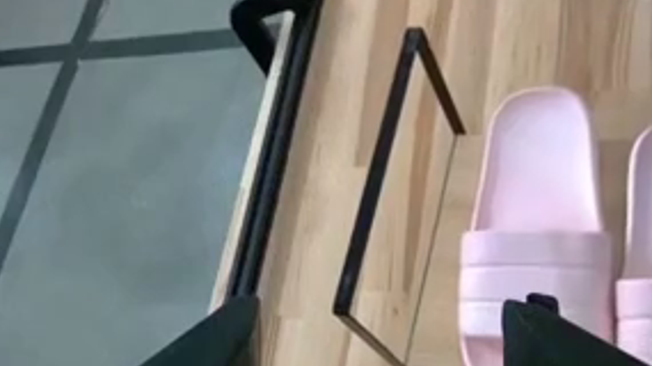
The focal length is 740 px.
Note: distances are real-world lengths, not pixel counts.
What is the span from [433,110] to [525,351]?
0.603 meters

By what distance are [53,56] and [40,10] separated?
257mm

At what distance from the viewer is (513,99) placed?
22.05 inches

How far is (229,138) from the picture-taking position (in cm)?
195.5

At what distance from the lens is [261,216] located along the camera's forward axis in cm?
68.4

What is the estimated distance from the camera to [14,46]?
2.525m

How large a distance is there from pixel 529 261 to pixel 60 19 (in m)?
2.356

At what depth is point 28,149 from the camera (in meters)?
2.250

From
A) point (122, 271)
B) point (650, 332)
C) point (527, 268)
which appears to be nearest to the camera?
point (650, 332)

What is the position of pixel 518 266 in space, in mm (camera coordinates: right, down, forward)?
(123, 54, 473)

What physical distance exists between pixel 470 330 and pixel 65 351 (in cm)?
158.2

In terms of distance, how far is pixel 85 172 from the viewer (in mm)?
2109

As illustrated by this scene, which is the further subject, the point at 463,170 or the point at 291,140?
the point at 291,140

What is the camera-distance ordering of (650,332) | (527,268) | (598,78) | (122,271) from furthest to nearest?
(122,271)
(598,78)
(527,268)
(650,332)

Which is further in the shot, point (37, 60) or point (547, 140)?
point (37, 60)

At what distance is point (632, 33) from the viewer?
0.642m

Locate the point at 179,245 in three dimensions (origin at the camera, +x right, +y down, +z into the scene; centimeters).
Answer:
(-36.6, 15.8, 185.1)

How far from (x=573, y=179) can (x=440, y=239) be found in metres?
0.131

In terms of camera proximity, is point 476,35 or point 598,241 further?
point 476,35

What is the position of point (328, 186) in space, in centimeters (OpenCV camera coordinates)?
(0.2, 0.4, 68.4)

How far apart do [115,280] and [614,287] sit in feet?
5.268

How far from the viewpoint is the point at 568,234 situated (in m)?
0.463

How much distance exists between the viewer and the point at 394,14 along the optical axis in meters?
0.756
